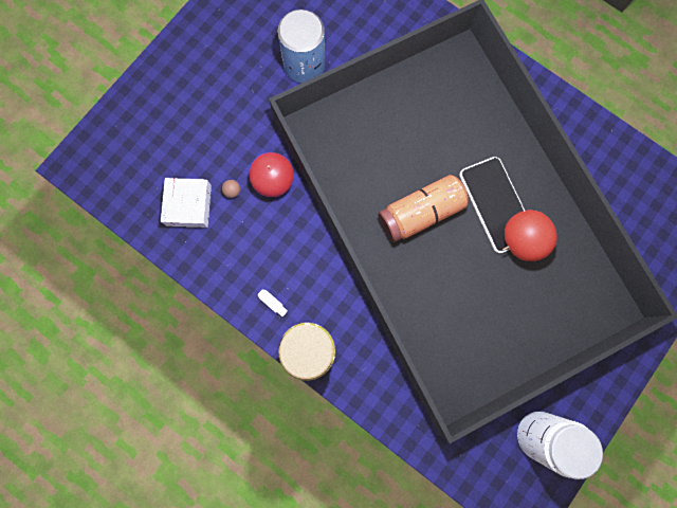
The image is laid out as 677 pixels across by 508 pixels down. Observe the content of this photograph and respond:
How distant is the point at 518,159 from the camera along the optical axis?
91.3cm

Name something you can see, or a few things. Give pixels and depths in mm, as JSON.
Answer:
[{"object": "can", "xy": [302, 44], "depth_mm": 827}, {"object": "box", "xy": [186, 202], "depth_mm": 862}, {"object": "jar", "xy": [423, 207], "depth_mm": 834}]

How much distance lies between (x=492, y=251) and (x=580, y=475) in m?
0.358

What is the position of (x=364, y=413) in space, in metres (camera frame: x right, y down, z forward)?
(0.042, 0.255, 0.841)

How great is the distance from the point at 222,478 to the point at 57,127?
1245 millimetres

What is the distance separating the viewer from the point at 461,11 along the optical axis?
88.0cm

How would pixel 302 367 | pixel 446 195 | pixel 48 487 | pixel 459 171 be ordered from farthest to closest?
1. pixel 48 487
2. pixel 459 171
3. pixel 446 195
4. pixel 302 367

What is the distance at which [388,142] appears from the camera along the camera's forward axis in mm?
915

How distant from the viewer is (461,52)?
3.102 feet

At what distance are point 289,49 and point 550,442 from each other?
0.697 metres

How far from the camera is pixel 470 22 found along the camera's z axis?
3.053 ft

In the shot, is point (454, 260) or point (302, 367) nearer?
point (302, 367)

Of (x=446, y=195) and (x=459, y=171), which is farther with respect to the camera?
(x=459, y=171)

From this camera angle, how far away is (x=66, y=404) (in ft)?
5.213

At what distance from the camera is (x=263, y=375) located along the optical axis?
161.1cm

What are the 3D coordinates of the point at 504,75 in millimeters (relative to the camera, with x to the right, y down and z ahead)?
(290, -313, 921)

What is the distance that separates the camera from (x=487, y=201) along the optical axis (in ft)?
2.923

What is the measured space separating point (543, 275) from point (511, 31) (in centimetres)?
126.1
